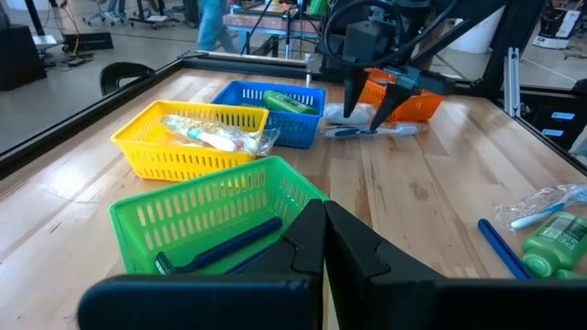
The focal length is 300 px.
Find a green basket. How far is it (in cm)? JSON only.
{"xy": [178, 219], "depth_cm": 25.6}
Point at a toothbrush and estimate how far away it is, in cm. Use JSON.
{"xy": [528, 220], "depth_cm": 31.8}
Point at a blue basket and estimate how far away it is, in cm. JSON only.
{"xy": [241, 93], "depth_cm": 49.5}
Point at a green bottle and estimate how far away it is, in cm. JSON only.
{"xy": [280, 102], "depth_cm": 44.1}
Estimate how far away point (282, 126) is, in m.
0.407
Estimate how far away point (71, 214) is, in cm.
29.3
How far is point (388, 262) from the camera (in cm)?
6.2
